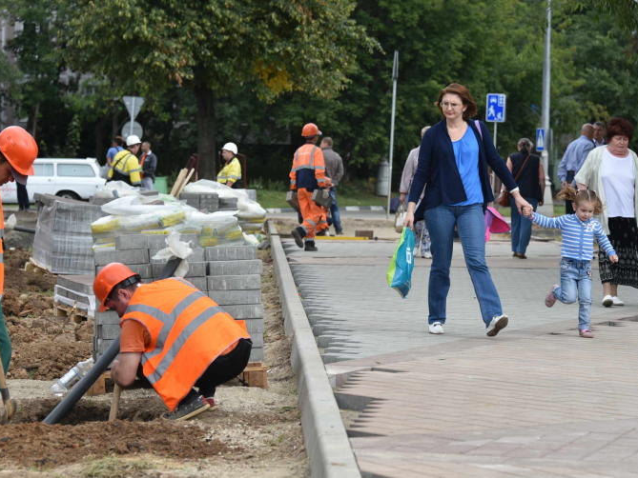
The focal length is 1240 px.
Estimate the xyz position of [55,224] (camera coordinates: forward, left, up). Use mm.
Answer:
(13920, 2962, 166)

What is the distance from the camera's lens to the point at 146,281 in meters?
8.05

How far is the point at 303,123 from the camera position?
147ft

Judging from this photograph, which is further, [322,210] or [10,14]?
[10,14]

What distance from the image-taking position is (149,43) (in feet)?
105

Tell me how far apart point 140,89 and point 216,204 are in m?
16.7

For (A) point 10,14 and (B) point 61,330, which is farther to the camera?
(A) point 10,14

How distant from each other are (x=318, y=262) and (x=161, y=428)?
9893 mm

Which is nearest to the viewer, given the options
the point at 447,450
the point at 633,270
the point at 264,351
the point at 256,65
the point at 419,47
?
the point at 447,450

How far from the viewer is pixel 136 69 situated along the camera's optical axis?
32.3 meters

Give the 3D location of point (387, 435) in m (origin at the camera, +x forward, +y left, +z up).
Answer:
(5.52, -0.31, -0.88)

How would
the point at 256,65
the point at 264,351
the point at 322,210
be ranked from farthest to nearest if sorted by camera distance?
1. the point at 256,65
2. the point at 322,210
3. the point at 264,351

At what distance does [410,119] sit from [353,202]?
4.77 metres

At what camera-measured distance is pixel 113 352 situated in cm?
701

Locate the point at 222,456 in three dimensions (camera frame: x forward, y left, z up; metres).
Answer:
(5.69, 0.44, -1.00)

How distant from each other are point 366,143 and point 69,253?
32170 millimetres

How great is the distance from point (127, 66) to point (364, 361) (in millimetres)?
26276

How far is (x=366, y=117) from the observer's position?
4615cm

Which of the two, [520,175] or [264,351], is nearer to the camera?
[264,351]

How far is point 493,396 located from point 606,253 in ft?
12.2

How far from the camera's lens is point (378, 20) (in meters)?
45.5

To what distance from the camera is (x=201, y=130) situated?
1354 inches

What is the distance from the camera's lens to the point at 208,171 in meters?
33.6
